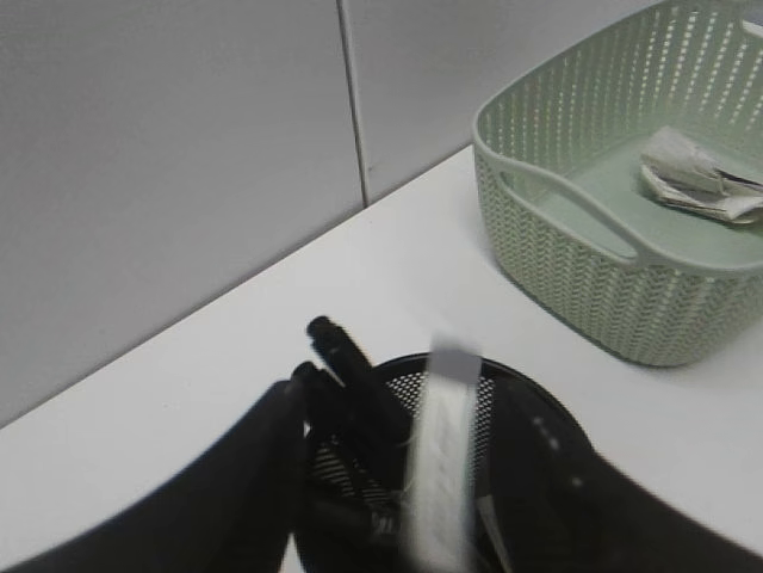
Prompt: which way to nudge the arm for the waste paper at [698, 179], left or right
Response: right

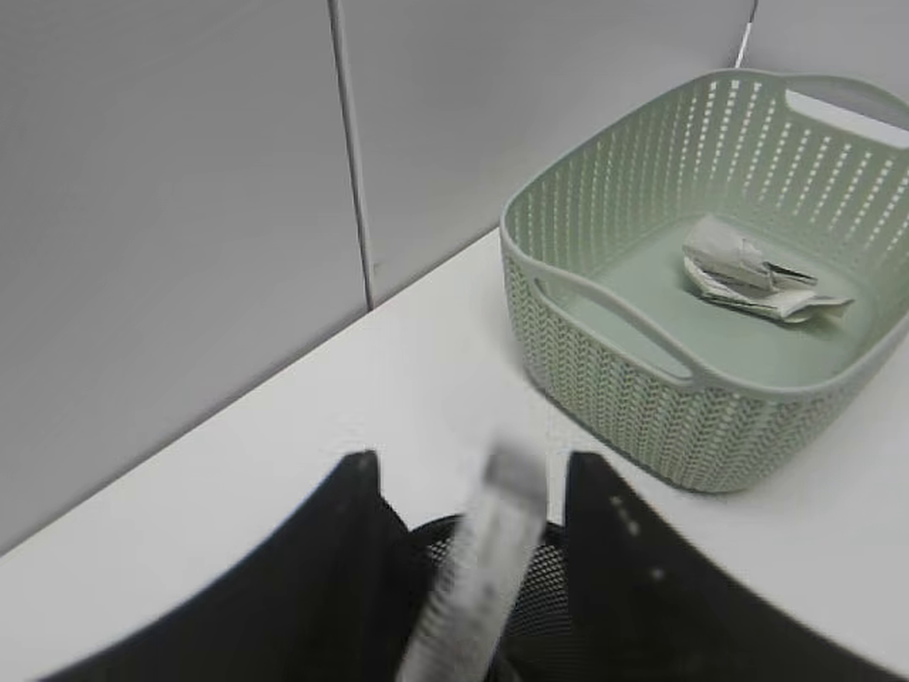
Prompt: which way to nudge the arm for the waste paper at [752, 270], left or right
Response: right

